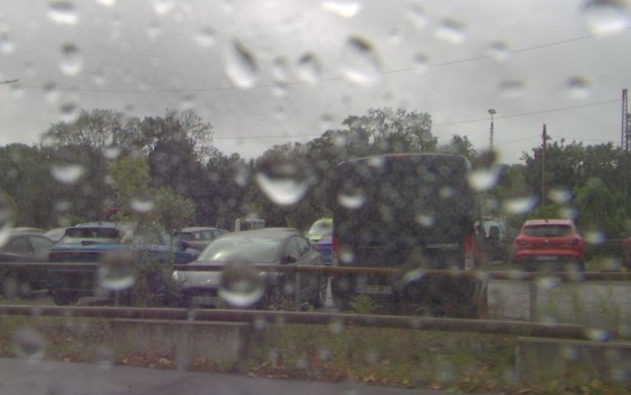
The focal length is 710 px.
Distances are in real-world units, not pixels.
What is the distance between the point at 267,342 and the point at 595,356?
3.04 meters

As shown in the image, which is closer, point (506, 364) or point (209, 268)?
point (506, 364)

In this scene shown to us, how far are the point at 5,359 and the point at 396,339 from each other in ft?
13.8

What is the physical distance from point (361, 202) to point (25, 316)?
4960mm

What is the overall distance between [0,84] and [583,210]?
2928 centimetres

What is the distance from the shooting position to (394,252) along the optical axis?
10.2 metres

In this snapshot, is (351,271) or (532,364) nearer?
(532,364)

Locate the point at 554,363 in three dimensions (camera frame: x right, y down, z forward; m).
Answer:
(1.95, 1.34, 6.36)

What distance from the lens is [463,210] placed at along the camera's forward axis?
397 inches

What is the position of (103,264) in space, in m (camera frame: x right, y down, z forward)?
(-3.40, 1.04, 11.07)

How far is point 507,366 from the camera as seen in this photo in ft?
22.5

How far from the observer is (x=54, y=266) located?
11.3m

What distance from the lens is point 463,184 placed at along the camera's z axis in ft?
33.3

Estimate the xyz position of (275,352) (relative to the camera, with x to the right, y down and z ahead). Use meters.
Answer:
(-0.40, 1.49, 7.11)

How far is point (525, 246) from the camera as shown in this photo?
20.9m

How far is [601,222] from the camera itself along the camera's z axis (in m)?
36.1

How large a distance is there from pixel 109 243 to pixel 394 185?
5.22 meters

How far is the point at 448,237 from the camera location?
10.1 m

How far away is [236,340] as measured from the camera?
7.18m

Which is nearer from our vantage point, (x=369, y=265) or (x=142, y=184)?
(x=369, y=265)

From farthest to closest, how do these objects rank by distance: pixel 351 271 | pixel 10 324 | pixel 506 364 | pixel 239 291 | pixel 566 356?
pixel 239 291 → pixel 351 271 → pixel 10 324 → pixel 506 364 → pixel 566 356

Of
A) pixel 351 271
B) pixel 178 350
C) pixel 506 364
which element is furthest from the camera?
pixel 351 271

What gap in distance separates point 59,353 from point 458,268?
5407 millimetres
